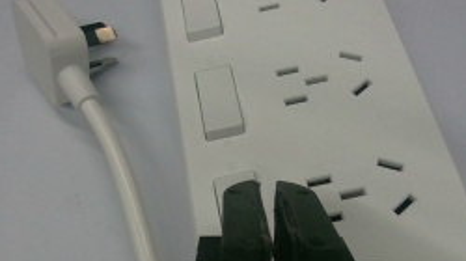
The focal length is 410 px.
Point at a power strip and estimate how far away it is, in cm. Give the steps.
Location: (304, 107)
Edge pixels: (194, 215), (431, 114)
Apparent span = √((431 − 194)² + (215 − 114)²) = 258 px
Actual span ≈ 8.5 cm
Depth = focal length × actual span / apparent span = 410 × 8.5 / 258 = 13.5 cm
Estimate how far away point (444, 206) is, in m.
0.122
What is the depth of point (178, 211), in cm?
15.8
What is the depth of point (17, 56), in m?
0.197
